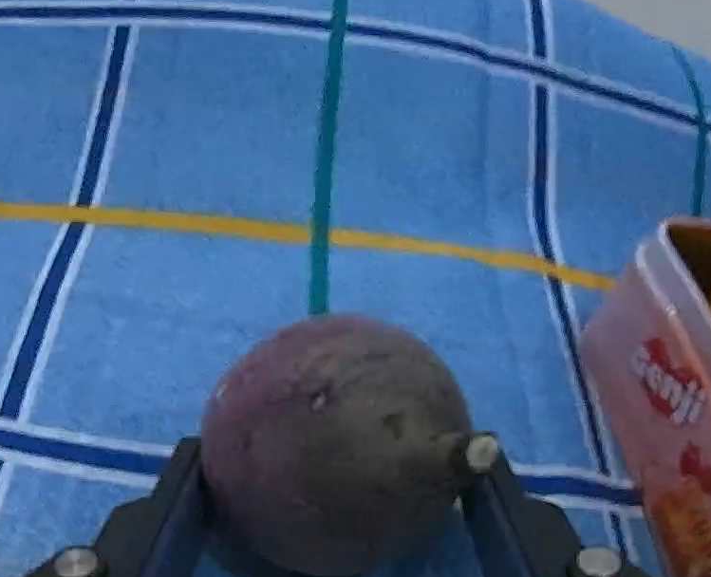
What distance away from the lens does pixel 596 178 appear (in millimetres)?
207

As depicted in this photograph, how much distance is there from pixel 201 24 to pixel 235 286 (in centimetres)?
10.0

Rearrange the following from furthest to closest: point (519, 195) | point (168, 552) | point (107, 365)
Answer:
point (519, 195) > point (107, 365) > point (168, 552)

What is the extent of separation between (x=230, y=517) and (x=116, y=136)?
0.446 feet

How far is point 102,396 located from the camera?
133 millimetres

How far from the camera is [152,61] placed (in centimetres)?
18.5

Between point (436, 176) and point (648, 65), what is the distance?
0.377ft

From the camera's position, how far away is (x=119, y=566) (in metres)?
0.074

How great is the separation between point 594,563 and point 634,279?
94mm

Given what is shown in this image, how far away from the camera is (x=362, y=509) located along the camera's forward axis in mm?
91

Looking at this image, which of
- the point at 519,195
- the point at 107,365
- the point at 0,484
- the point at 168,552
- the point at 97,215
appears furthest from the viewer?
the point at 519,195

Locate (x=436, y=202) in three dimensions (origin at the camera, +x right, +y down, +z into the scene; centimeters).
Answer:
(2.7, -2.9, 19.3)

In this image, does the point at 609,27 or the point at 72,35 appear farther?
the point at 609,27

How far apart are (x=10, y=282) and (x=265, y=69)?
10.9 centimetres

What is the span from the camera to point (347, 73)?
7.64 inches

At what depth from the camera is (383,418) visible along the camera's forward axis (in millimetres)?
92

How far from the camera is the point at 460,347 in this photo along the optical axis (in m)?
0.163

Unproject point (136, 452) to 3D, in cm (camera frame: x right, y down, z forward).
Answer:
(-5.1, 3.8, 12.6)

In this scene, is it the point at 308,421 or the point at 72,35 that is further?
the point at 72,35

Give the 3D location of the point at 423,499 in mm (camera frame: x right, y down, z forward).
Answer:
(12, 36, 94)

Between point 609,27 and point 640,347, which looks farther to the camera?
point 609,27

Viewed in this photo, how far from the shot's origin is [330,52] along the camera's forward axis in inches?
7.64

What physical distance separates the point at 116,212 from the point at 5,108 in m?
0.064
